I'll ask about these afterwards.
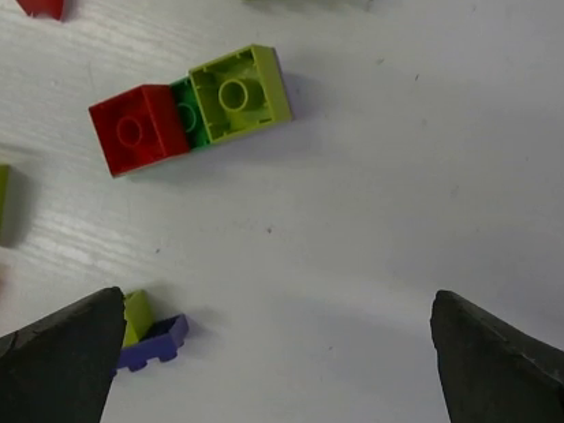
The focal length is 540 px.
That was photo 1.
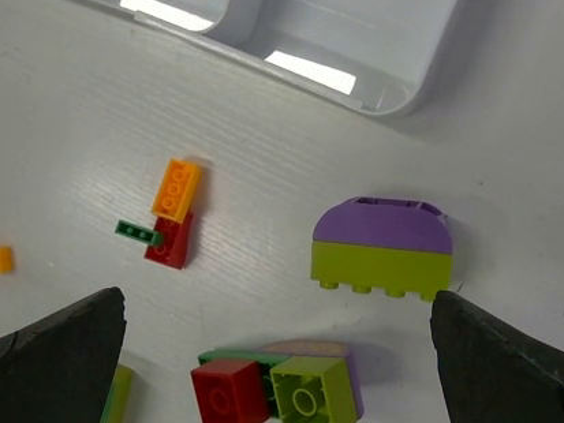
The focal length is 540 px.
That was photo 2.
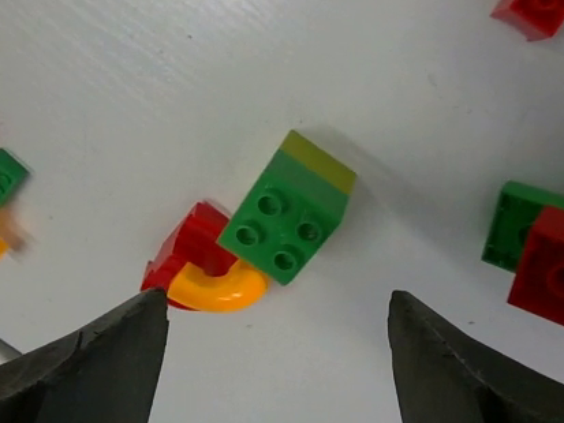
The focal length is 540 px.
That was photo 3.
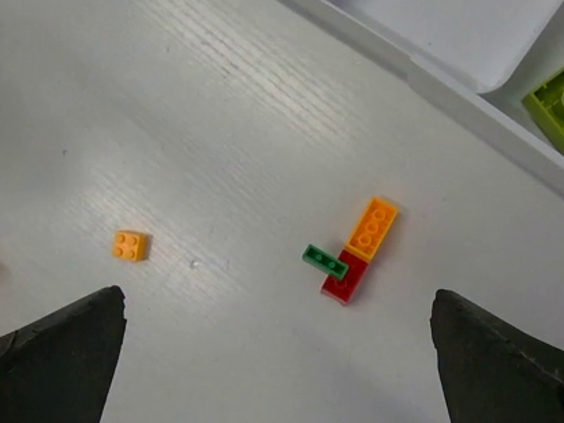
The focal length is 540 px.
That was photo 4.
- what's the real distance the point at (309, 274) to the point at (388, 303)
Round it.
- 5 centimeters
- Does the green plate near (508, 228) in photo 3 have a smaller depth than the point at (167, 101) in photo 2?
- yes
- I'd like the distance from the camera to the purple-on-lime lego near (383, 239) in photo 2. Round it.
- 24 centimeters
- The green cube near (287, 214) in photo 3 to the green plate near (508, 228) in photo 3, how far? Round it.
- 8 centimeters
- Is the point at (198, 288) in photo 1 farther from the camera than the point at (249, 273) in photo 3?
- yes
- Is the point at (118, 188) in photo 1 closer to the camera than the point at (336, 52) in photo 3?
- no
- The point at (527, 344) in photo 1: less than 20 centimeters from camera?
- yes
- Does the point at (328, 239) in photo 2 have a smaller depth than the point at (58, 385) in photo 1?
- no
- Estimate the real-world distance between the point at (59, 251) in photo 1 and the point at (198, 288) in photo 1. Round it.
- 7 centimeters
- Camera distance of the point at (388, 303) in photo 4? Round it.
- 29 centimeters
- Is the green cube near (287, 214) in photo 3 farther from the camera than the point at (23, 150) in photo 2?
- no
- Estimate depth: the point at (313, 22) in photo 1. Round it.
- 26 centimeters
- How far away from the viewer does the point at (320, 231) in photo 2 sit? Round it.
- 25 centimeters
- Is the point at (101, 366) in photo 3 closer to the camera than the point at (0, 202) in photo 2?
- yes
